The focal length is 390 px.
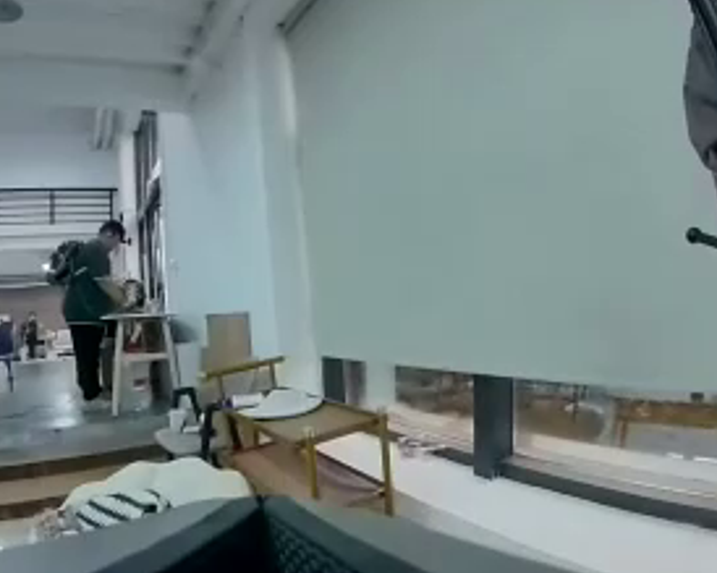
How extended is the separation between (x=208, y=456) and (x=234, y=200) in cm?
136.8

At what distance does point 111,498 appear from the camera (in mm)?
1040

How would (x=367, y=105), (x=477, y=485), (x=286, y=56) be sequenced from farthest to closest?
(x=286, y=56) > (x=367, y=105) > (x=477, y=485)

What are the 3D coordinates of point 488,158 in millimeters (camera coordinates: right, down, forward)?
(386, -371, 1132)

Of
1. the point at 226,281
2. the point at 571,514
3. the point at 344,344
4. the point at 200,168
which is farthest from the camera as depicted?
the point at 200,168

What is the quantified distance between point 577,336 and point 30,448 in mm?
2657

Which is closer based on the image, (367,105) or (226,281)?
(367,105)

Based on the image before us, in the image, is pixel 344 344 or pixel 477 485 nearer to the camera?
pixel 477 485

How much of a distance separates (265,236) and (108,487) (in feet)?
4.196

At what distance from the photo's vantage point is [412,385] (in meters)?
1.692

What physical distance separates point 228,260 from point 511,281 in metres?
1.601

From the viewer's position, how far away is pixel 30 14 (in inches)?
58.07

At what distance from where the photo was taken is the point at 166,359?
2.497 m

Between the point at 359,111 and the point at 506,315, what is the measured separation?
0.987m

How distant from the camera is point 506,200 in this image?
1.099m

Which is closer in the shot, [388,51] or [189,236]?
[388,51]

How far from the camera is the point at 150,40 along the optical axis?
2096mm

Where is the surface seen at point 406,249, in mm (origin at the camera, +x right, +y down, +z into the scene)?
(173, -129, 1402)

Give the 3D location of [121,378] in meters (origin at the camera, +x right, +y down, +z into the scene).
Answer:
(-1.622, 0.647, 2.345)

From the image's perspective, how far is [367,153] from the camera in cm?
152.9

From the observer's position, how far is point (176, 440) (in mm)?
1485

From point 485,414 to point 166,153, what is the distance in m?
3.382

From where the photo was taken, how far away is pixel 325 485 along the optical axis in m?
1.126
